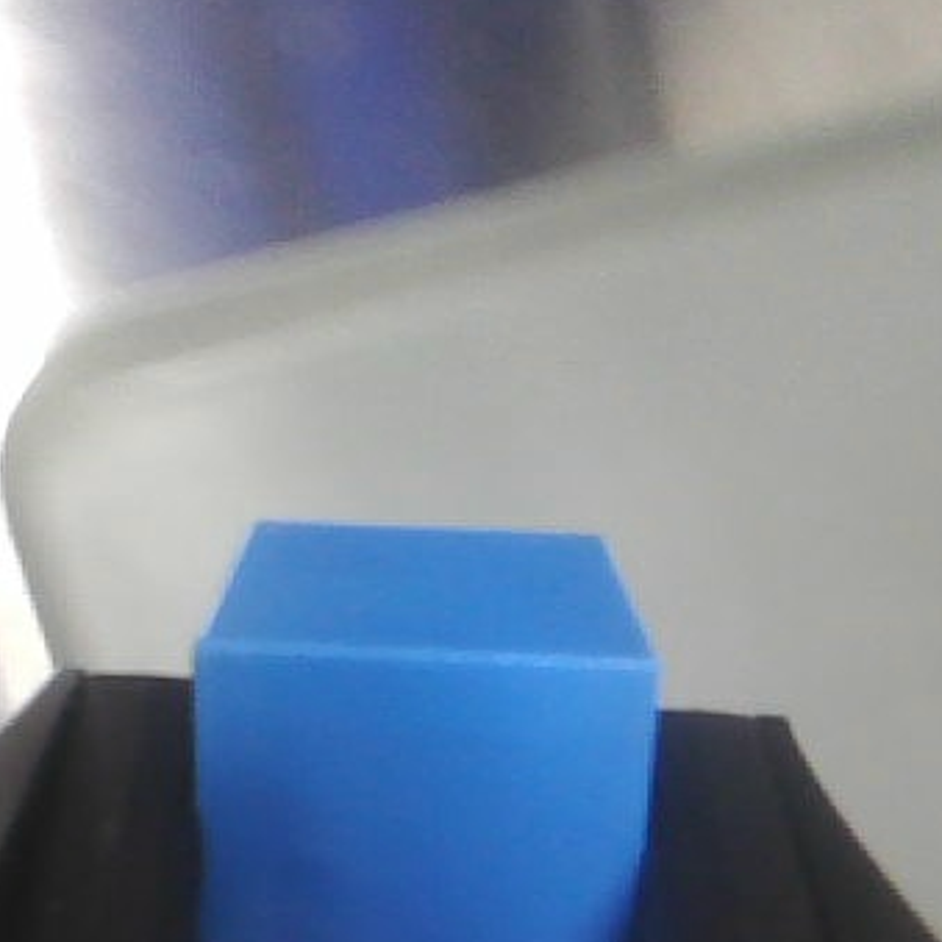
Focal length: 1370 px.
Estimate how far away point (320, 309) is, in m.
0.282
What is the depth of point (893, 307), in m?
0.310
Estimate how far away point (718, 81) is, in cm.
33.0
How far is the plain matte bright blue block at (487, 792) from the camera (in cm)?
9.9
